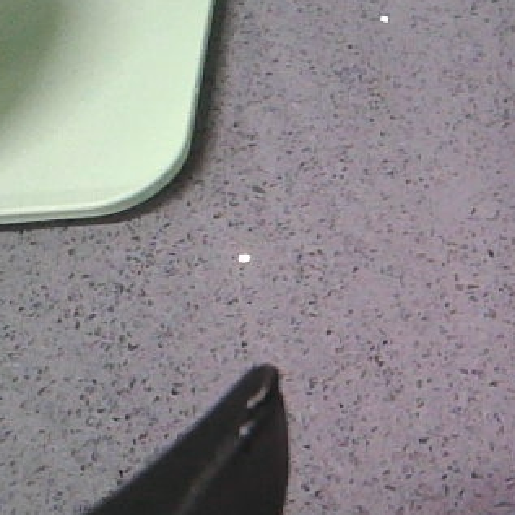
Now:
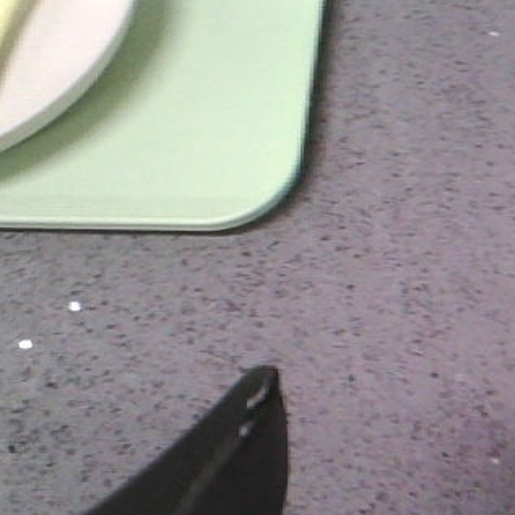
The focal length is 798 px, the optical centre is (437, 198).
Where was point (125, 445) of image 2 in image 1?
[7, 433]
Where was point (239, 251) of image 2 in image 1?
[129, 235]
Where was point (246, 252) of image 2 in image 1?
[135, 236]
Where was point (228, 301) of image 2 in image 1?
[117, 284]
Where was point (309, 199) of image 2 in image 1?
[201, 181]
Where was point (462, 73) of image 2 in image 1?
[353, 56]
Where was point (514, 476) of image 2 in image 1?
[412, 422]
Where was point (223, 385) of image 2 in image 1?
[111, 364]
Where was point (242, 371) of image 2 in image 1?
[132, 348]
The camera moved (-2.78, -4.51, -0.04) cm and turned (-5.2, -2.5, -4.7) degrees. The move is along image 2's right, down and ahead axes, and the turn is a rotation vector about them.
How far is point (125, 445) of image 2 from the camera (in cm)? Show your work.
In image 1: (7, 433)
Lens distortion: too large to triangulate
Depth ≈ 28.4 cm
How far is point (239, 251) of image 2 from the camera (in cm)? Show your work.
In image 1: (129, 235)
Lens distortion: small
With the camera's turn undone = (129, 235) rotated by (5.2, 2.5, 4.7) degrees = (169, 139)
Parallax in y = 139 - 251 = -112 px
Pixels from centre = 139 - 198 = -59 px
Depth = (focal length · move down - pixels from centre · move ahead) / parallax = (798 · (-4.51) - (-59) · (-0.04)) / (-112) = (-3598.98 - 2.36) / (-112) = -3601.34 / (-112) = 32.2 cm
